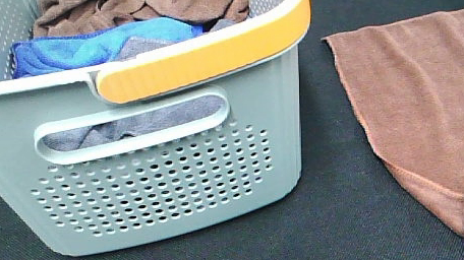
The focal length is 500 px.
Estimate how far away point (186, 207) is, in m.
0.403
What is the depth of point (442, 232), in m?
0.419
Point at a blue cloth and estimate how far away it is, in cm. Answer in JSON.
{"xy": [43, 55], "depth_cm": 47.7}
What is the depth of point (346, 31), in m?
0.613
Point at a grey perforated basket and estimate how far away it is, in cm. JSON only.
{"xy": [172, 182], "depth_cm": 37.6}
